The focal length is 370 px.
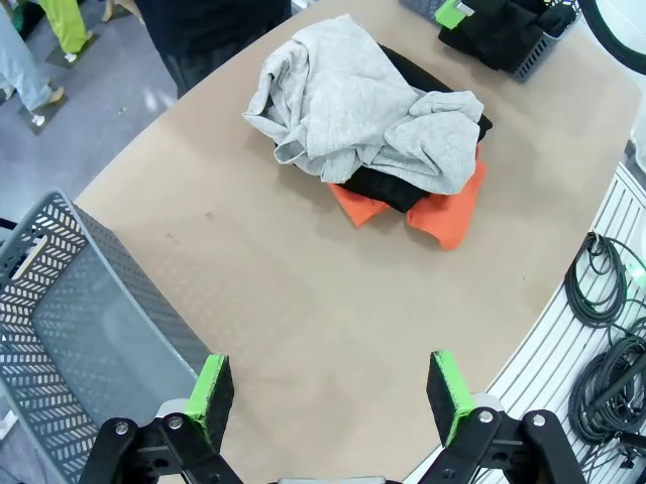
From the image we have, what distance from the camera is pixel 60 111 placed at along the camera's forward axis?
155.2 cm

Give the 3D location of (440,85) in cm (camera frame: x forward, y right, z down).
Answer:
(40.3, 14.6, -19.5)

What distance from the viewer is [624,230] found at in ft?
1.939

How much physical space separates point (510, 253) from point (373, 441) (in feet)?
0.966

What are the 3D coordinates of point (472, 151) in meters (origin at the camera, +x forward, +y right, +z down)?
(0.338, 0.152, -0.093)

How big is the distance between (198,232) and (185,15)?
0.432 meters

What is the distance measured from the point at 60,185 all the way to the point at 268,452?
1.683m

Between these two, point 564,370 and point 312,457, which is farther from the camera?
point 564,370

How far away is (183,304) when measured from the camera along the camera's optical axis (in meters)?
0.429

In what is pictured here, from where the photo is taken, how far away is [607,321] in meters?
0.535

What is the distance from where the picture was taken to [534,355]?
21.21 inches

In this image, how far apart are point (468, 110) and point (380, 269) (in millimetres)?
212

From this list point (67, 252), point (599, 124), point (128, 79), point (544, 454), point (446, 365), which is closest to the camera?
point (544, 454)

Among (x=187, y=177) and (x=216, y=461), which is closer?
(x=216, y=461)

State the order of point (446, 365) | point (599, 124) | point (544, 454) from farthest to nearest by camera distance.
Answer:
point (599, 124), point (446, 365), point (544, 454)

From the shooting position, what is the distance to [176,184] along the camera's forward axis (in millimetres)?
470

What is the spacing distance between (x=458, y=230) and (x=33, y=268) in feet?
1.811

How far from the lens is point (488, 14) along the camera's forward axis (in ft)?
1.356

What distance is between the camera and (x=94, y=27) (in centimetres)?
172.1

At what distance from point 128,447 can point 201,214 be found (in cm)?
40.3

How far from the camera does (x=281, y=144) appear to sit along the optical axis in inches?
14.94

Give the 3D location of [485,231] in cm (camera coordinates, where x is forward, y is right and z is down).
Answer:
(44.7, 21.4, -1.7)

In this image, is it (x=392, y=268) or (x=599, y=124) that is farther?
(x=599, y=124)
